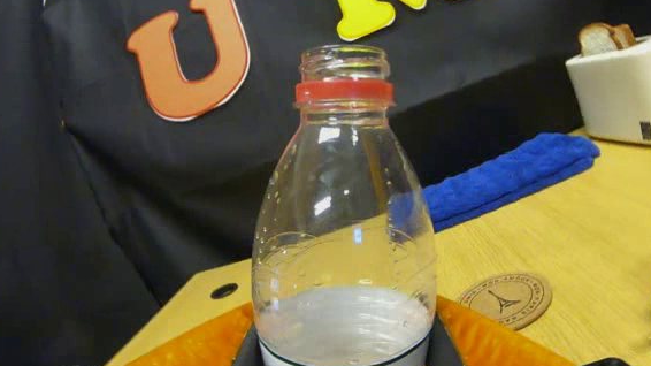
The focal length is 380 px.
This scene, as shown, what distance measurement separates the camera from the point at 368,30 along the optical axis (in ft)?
1.837

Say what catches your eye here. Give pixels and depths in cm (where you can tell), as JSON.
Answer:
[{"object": "round coaster", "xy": [504, 297], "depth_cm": 28.1}, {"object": "clear water bottle", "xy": [344, 248]}]

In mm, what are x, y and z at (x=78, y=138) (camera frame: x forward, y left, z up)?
(689, 565, 97)

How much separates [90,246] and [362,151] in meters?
0.779

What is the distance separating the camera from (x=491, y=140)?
0.577m

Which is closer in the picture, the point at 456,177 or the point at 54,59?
the point at 456,177

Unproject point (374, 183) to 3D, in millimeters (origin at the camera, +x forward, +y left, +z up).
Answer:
(94, -13, 0)

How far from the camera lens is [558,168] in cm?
46.2

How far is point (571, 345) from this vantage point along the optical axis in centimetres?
19.1

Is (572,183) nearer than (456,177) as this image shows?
Yes

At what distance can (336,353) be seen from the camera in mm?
90

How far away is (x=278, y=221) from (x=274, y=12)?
24.26 inches

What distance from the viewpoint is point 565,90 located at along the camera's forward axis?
0.526m

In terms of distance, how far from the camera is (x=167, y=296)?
2.471ft

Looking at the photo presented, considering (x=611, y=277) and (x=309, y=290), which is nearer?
(x=309, y=290)

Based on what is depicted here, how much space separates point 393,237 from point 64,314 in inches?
30.58

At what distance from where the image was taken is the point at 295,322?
0.094 m

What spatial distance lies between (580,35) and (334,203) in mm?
635
